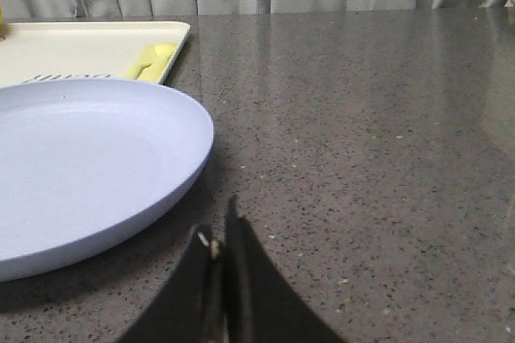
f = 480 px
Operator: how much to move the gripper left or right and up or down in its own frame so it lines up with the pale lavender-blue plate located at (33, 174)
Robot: Left: 121 millimetres, down: 67 millimetres.
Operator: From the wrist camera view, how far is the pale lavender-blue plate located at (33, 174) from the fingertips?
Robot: 230 millimetres.
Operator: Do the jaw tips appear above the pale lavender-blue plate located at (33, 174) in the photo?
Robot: No.
